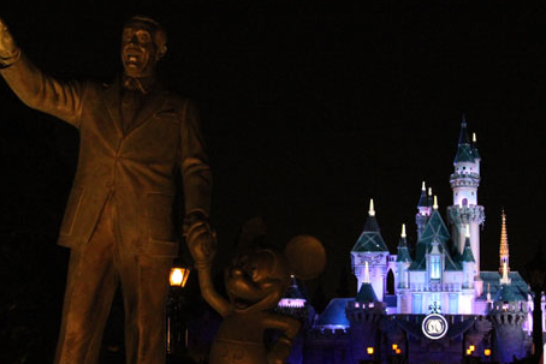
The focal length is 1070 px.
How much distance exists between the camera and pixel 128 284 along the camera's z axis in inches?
286

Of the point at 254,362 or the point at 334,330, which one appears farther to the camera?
the point at 334,330

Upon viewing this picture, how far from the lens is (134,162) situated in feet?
24.0

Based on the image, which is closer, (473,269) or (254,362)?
(254,362)

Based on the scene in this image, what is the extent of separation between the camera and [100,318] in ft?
23.8

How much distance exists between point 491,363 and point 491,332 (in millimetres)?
29809

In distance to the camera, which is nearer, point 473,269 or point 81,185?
point 81,185

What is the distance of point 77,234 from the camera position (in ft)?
23.8

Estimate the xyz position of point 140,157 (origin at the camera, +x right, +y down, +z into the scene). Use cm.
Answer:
(-91, -16, 735)

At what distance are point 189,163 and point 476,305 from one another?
68.7 metres

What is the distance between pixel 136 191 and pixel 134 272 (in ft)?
1.79

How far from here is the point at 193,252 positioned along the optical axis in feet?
22.8

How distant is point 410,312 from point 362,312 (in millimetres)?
5723

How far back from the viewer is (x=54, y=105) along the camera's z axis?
749 centimetres

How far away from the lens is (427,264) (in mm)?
75086

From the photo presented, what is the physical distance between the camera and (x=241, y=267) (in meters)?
7.40

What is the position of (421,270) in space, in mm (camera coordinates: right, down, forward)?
(10465, 6270, 75334)

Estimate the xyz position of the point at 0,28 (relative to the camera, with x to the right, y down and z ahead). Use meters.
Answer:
(-1.76, -1.00, 6.98)

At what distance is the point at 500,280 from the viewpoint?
76056 mm

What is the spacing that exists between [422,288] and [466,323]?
6528 mm

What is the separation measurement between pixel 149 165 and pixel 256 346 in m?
1.44
